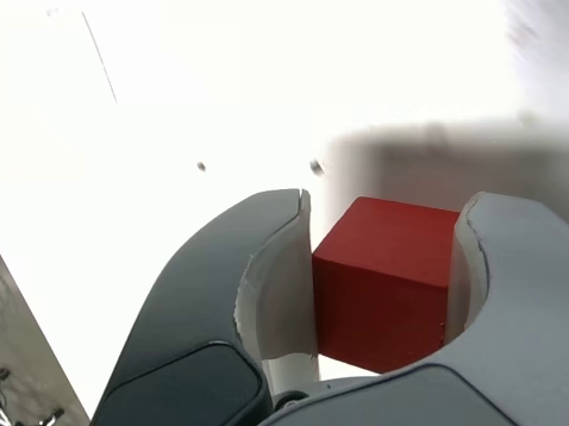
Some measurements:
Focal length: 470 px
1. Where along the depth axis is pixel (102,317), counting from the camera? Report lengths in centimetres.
Depth: 32.2 cm.
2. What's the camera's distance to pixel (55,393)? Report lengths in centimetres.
Roughly 228.3 cm.
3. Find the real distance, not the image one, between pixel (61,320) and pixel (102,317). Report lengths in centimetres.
It's about 5.2 cm.
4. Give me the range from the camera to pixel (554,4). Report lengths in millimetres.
Pixel (554,4) sits about 133 mm away.
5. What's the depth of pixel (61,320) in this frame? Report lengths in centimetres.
35.2 cm from the camera.
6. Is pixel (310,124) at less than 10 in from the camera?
Yes.
